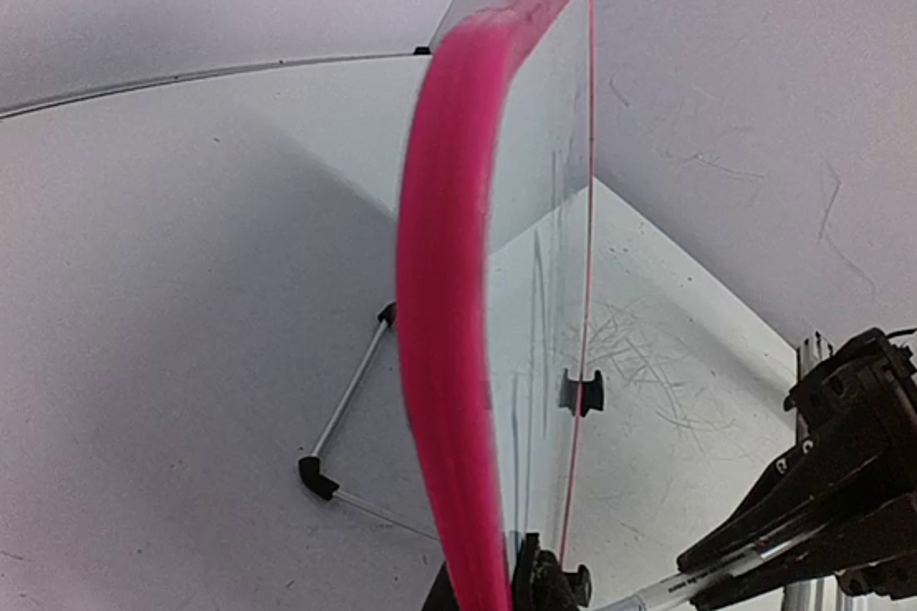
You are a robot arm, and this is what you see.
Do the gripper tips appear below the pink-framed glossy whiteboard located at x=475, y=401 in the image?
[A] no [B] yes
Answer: B
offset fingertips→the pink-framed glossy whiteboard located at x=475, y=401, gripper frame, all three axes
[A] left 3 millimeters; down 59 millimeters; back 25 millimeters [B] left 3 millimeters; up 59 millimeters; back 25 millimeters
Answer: B
